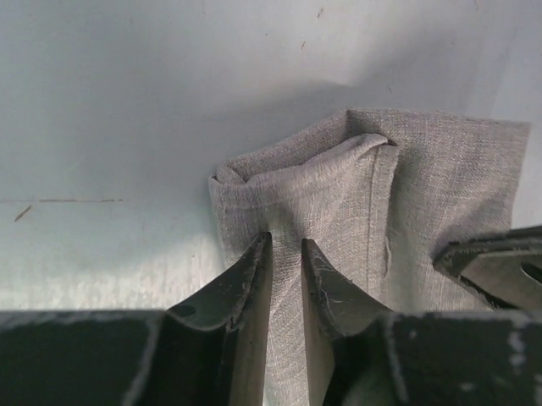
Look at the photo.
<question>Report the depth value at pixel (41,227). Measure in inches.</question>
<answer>4.6 in from the camera.</answer>
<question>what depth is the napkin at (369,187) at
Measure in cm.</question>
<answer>About 16.8 cm.</answer>
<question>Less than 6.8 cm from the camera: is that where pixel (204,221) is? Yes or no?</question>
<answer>no</answer>
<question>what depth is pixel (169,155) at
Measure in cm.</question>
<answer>I'd say 13.2 cm.</answer>
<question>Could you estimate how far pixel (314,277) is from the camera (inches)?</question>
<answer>Close to 3.9 in.</answer>
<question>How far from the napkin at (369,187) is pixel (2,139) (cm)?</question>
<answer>I get 13.7 cm.</answer>
